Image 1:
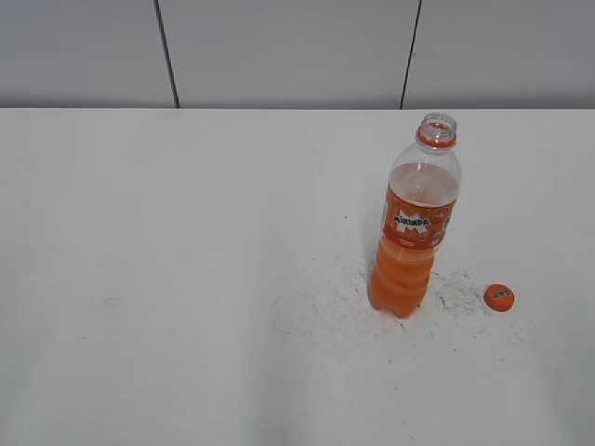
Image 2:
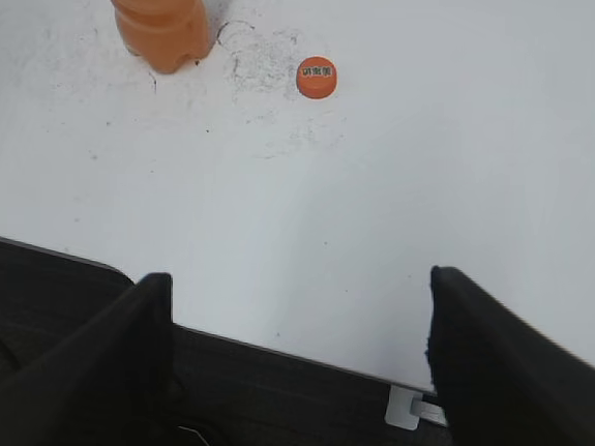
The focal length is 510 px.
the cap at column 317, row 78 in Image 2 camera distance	35cm
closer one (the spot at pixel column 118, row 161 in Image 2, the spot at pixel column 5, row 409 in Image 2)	the spot at pixel column 5, row 409 in Image 2
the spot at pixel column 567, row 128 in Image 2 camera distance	34cm
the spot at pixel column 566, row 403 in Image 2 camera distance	7cm
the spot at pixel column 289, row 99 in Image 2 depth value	35cm
